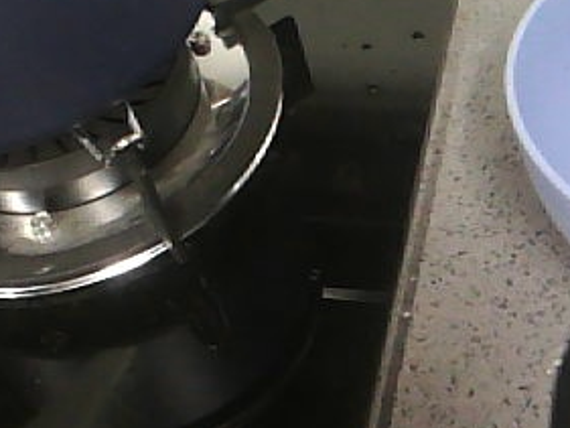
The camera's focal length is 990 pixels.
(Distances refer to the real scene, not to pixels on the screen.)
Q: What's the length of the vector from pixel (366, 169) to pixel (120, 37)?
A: 4.3 inches.
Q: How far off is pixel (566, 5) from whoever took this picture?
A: 13.2 inches.
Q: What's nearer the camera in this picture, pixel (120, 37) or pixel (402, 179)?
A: Pixel (120, 37).
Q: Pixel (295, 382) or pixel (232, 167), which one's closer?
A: Pixel (295, 382).
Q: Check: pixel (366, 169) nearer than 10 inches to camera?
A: No.
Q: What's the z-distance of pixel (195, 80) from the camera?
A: 16.0 inches.
